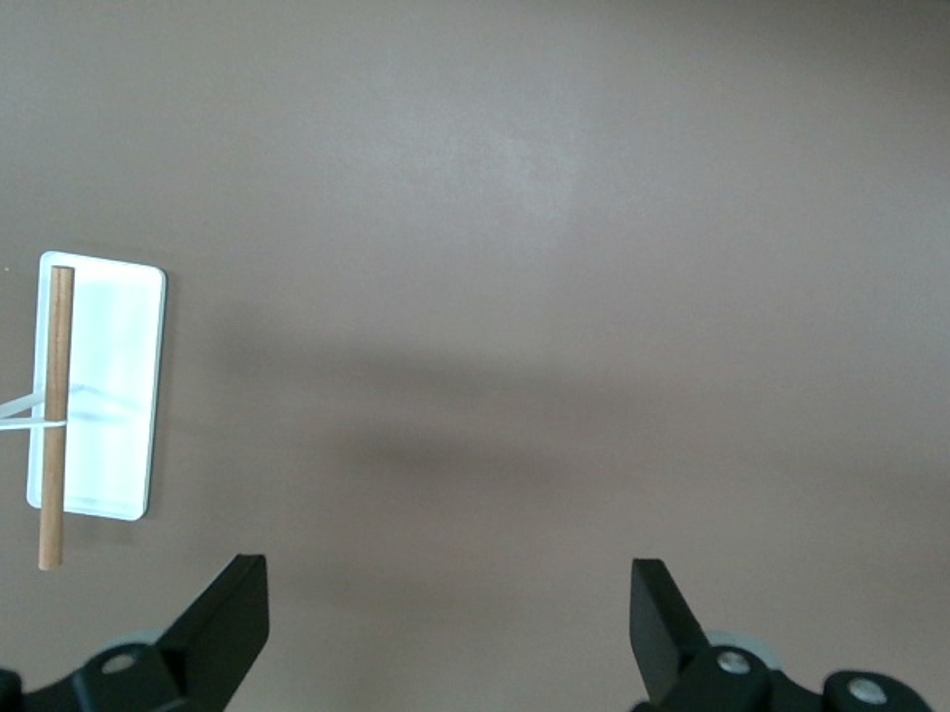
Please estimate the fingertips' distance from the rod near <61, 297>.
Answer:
approximately 0.424 m
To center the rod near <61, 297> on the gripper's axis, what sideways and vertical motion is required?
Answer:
left by 0.304 m, up by 0.066 m
